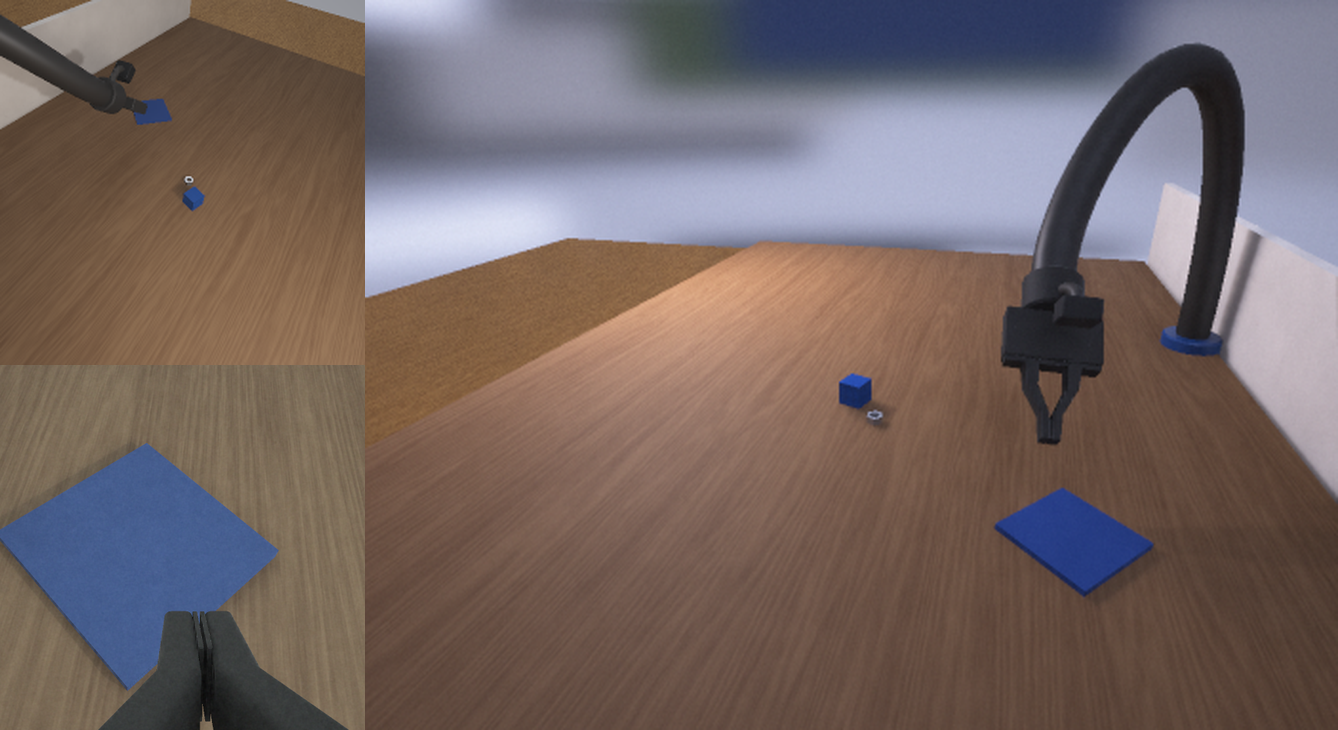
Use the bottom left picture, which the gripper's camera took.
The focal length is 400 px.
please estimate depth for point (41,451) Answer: 9.3 in
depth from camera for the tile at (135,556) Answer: 7.7 in
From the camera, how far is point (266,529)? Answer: 8.7 in
